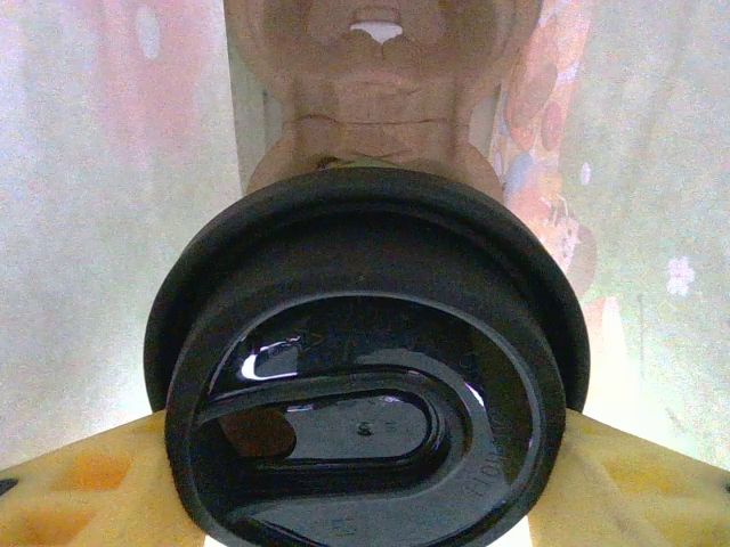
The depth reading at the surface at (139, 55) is eight inches.
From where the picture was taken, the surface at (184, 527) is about three inches away.
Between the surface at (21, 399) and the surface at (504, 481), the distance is thirteen inches.
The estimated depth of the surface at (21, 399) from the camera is twelve inches.
